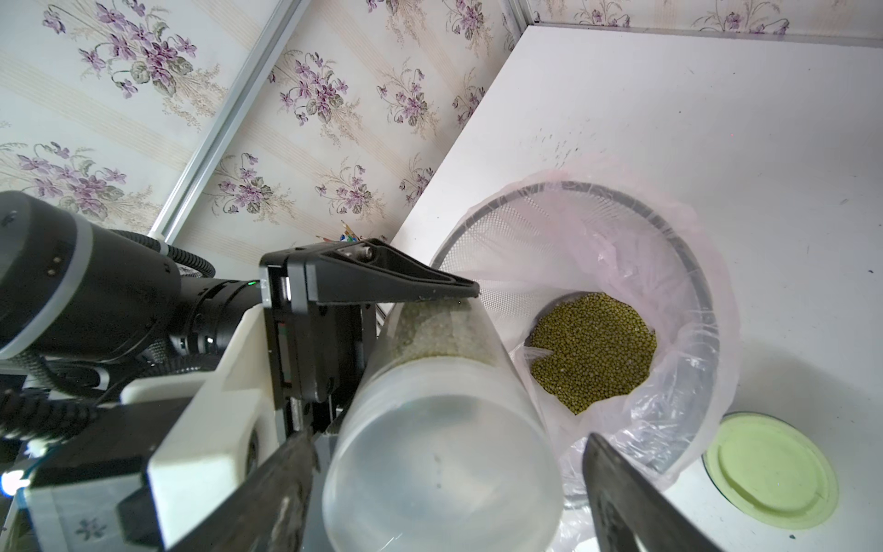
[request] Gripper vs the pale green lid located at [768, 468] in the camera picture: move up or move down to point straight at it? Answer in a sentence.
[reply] In my own camera frame, to point at the pale green lid located at [768, 468] I have to go down.
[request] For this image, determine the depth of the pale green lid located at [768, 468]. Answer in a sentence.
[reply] From the lens, the pale green lid located at [768, 468] is about 26.5 centimetres away.
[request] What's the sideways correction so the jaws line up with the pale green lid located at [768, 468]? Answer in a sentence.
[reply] Compared with the fingertips, the pale green lid located at [768, 468] sits off to the side by 27.7 centimetres to the right.
